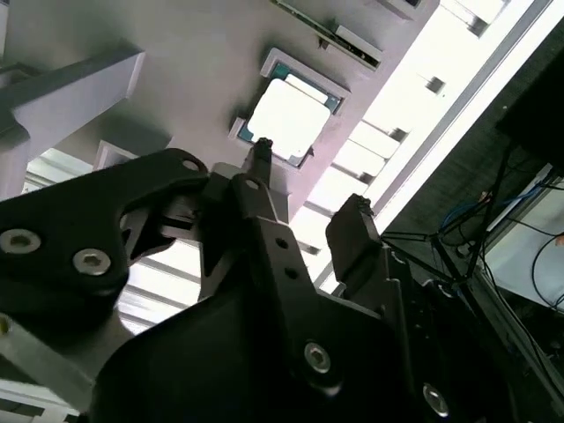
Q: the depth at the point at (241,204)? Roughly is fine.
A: Its depth is about 100 mm.
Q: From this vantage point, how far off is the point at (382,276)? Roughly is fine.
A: I'd estimate 111 mm.
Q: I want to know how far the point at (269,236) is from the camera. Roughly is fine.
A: The point at (269,236) sits about 89 mm away.
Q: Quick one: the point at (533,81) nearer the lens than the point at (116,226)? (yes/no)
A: No.
